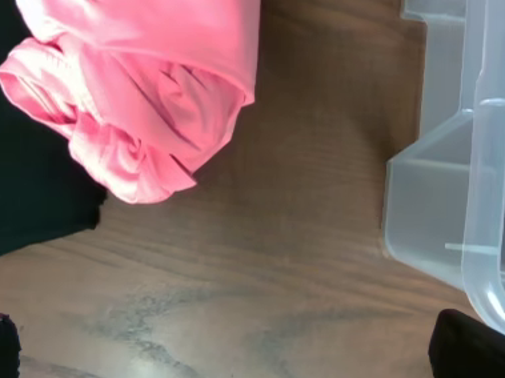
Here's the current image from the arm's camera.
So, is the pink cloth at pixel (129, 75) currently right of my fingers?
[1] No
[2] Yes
1
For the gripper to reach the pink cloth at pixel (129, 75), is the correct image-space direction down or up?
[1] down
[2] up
2
